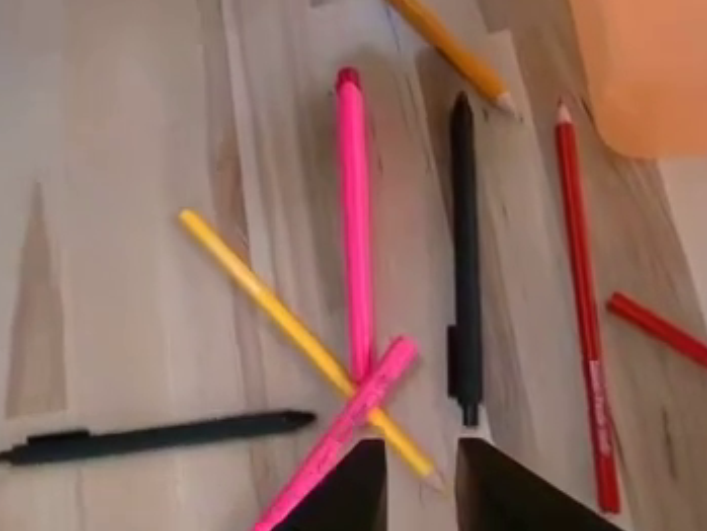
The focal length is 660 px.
Input: If the robot exchanged the positions of the yellow pencil seen at (193, 221) and the black pen seen at (75, 444), would the yellow pencil seen at (193, 221) appear on the right or left of the black pen seen at (75, 444)?
Output: left
Input: Tap the yellow pencil seen at (193, 221) on its left side, camera view. Does the yellow pencil seen at (193, 221) end up farther or closer, relative to the pink pen seen at (355, 177)?
Output: closer
Input: In pixel coordinates with the origin at the top-left and y increasing downward, which has the larger y value: the yellow pencil seen at (193, 221) or the black pen seen at (75, 444)?
Output: the black pen
Input: A pointer held at the pink pen seen at (355, 177) should indicate the black pen seen at (75, 444). Which way in the image does it aim horizontally, right or left?
Output: left
Input: Sweeping a ruler's edge top-to-bottom across the picture, which object does it meet first, the pink pen seen at (355, 177) or the black pen seen at (75, 444)?
Output: the pink pen
